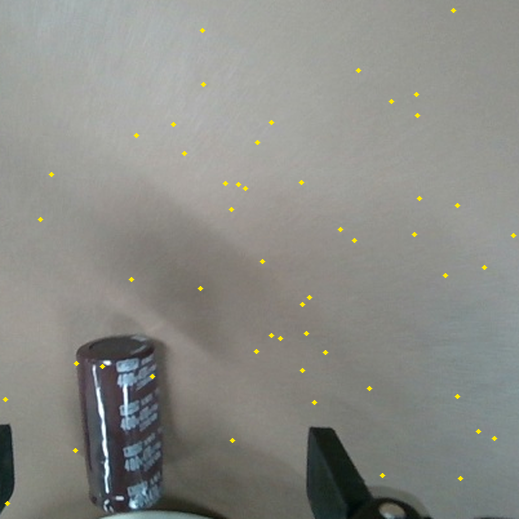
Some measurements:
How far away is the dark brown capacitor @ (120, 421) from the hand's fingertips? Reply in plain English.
About 2.4 centimeters.
